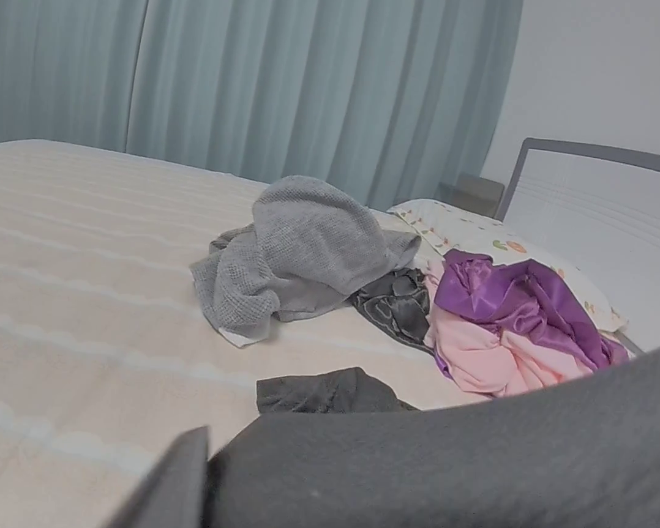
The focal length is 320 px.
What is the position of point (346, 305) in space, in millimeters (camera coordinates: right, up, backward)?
(20, -50, -386)

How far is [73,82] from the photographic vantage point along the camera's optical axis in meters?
1.098

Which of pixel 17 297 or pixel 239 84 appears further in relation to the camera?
pixel 239 84

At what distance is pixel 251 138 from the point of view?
1.346 metres

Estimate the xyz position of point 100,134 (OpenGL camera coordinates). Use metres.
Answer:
(-1.092, 0.668, -1.227)

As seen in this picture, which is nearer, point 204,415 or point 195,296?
point 204,415

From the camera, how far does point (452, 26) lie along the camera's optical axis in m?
1.275

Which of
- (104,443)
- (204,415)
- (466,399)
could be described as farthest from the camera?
(466,399)

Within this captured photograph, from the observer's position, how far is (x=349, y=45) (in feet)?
4.093

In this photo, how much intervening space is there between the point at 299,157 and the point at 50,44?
1444 mm

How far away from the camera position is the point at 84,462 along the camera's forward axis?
0.109 meters

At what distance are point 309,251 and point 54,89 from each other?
1.789 m

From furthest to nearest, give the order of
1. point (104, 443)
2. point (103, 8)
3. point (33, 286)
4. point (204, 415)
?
point (103, 8)
point (33, 286)
point (204, 415)
point (104, 443)

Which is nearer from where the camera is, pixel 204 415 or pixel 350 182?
pixel 204 415

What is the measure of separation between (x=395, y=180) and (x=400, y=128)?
24.3 centimetres

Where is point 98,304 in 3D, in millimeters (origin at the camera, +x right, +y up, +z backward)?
(-192, -35, -218)

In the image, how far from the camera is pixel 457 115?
1.452m

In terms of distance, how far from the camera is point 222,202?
2.147 ft

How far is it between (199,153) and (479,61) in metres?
1.401

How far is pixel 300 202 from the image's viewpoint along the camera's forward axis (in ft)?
1.126

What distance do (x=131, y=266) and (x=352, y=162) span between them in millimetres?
1281

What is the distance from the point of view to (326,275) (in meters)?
0.327

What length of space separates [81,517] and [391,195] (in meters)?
1.598
